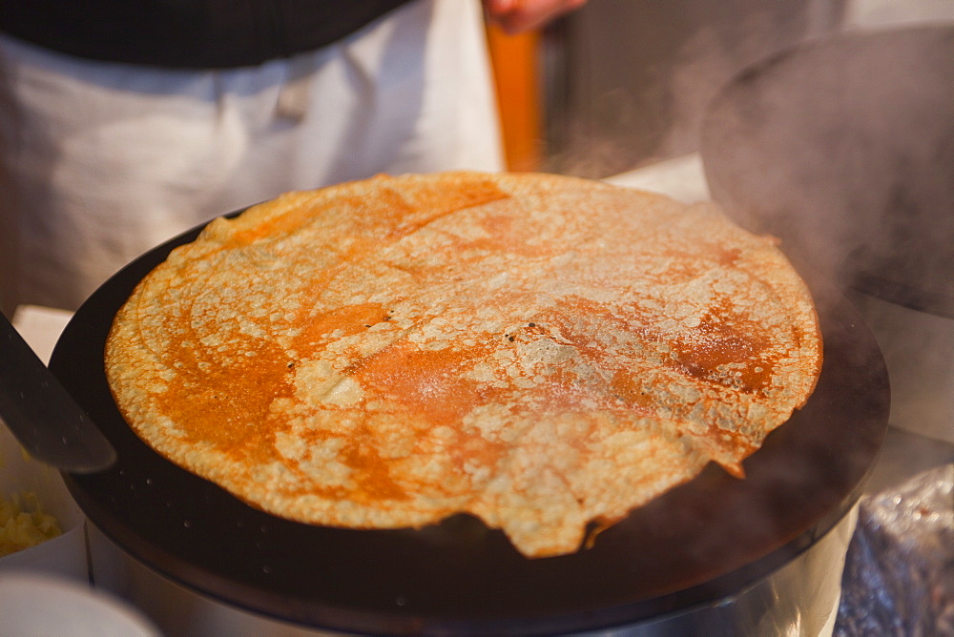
In real life, the large round crepe @ column 466, row 350 is about 340 mm long.
The estimated depth of the large round crepe @ column 466, row 350 from the camera is 520 mm.
